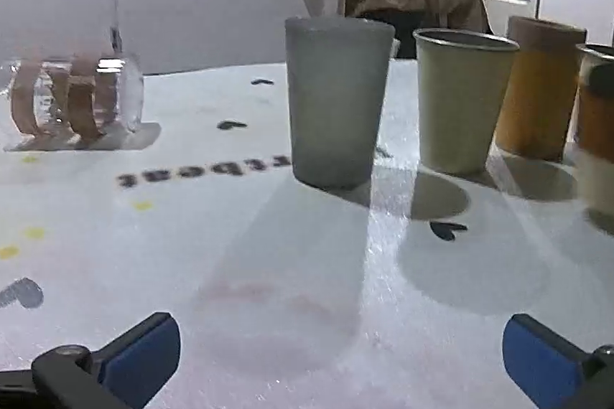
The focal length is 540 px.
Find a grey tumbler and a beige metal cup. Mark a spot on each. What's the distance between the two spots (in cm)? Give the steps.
Grey tumbler: pixel (336, 58), depth ≈ 33.2 cm
Beige metal cup: pixel (464, 67), depth ≈ 36.4 cm
Difference in the image plane ≈ 9.0 cm
Depth difference = 36.4 - 33.2 = 3.2 cm
Straight-line distance = √(difference in the image plane² + depth difference²) = √(9.0² + 3.2²) = 9.6 cm
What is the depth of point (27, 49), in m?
1.06
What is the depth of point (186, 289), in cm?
25.6
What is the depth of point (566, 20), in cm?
188.5
